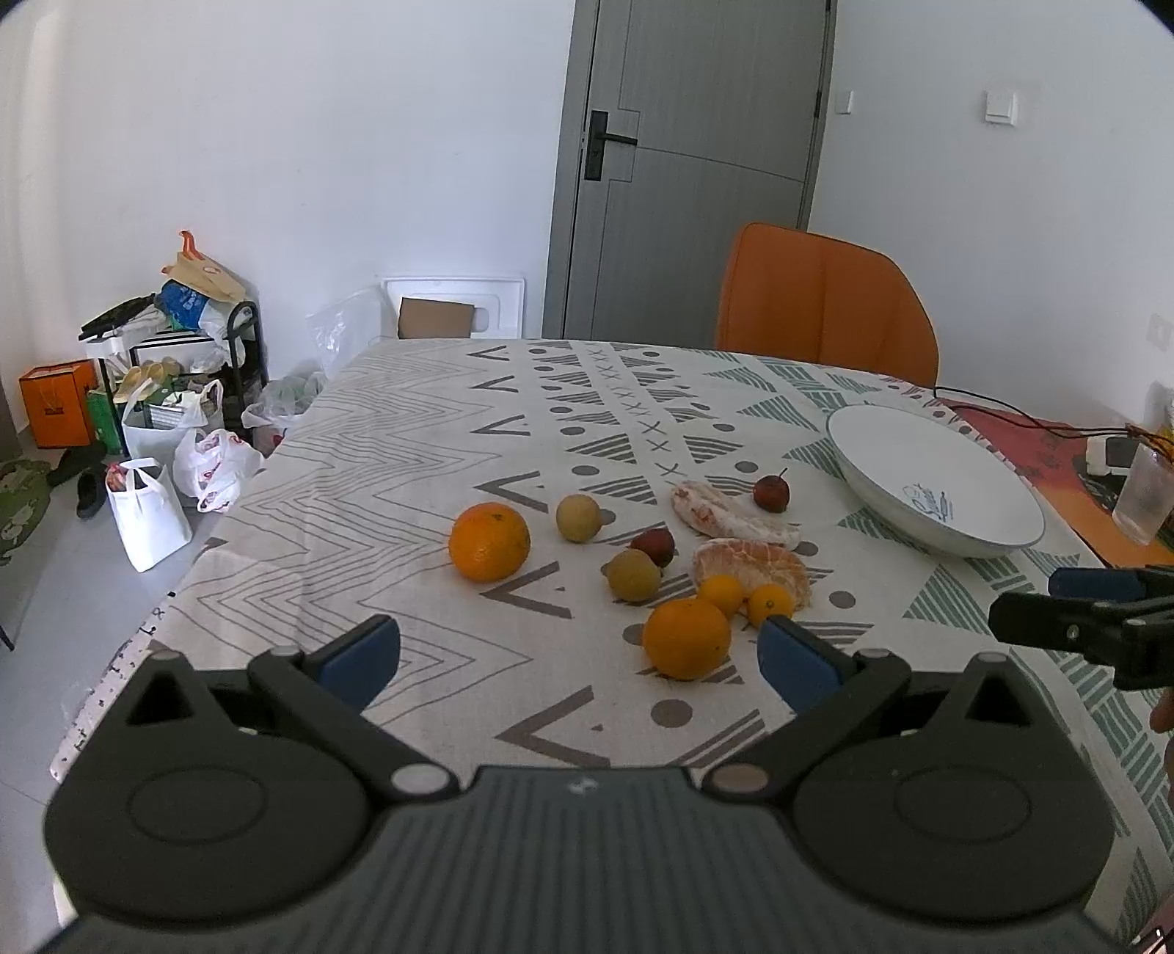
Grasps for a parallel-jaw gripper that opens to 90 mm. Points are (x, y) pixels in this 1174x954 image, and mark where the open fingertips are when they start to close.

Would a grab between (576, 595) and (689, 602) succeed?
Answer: No

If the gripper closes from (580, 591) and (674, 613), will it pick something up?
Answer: No

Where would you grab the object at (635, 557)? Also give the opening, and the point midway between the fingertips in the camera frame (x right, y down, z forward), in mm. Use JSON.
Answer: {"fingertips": [[587, 572], [677, 595]], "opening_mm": 49, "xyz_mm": [25, 48, 280]}

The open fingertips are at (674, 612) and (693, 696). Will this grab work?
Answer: Yes

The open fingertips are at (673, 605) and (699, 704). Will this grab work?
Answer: Yes

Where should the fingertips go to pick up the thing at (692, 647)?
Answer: [[625, 608], [736, 704]]

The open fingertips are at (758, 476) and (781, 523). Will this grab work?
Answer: Yes

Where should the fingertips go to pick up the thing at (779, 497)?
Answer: [[721, 484], [817, 513]]

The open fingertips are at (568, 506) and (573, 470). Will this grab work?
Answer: No

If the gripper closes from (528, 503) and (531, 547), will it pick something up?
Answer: No

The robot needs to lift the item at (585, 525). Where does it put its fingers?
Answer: [[530, 517], [627, 527]]

